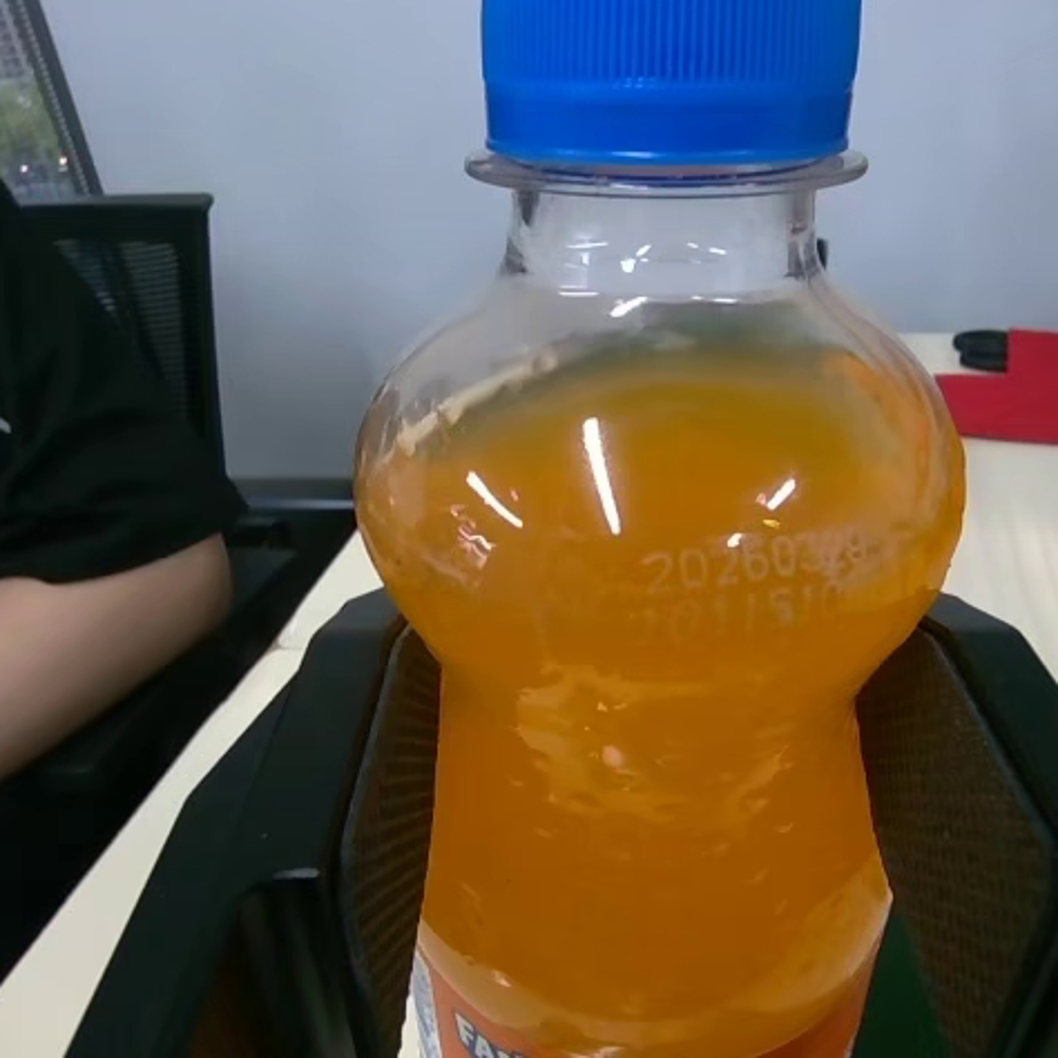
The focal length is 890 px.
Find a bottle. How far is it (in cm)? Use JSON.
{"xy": [657, 637], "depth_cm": 7.0}
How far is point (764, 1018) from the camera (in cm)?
9.2
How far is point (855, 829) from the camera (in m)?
0.09
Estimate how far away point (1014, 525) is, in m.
0.40
